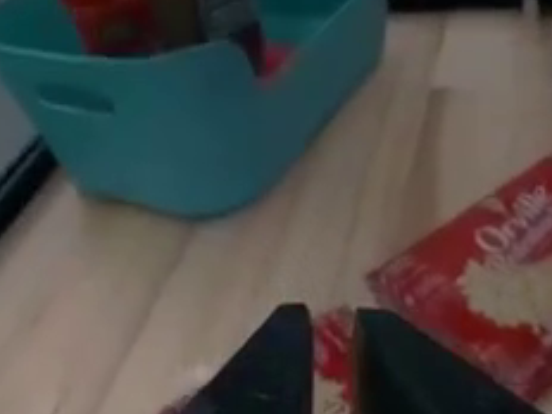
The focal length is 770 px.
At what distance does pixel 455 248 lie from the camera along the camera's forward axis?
0.382 m

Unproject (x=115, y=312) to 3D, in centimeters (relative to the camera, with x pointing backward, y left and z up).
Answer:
(-41.3, 8.6, -5.7)

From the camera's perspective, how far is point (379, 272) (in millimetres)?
383

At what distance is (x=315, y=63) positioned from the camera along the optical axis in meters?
0.462

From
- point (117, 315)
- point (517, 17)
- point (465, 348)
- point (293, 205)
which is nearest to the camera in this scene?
point (465, 348)

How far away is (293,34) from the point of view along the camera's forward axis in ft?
2.006

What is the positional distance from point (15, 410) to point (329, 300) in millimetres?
163

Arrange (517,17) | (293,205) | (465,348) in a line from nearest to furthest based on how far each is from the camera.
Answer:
(465,348), (293,205), (517,17)

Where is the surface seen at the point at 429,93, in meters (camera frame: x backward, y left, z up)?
(-0.524, -0.104, 0.077)

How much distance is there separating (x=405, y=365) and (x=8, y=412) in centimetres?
33.2

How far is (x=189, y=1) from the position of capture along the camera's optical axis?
40.6 cm

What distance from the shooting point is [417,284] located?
36.9 cm

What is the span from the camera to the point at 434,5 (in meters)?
0.618

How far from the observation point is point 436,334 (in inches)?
13.52

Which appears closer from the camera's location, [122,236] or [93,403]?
[93,403]

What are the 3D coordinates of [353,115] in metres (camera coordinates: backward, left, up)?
(-0.519, -0.052, 0.061)

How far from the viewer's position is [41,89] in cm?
43.6

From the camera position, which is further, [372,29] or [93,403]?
[372,29]

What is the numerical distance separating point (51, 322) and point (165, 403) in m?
0.096

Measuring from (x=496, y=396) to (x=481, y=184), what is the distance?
1.242ft

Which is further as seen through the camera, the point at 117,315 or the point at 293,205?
the point at 293,205

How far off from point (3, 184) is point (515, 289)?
327mm

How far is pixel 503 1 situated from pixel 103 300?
38.5cm
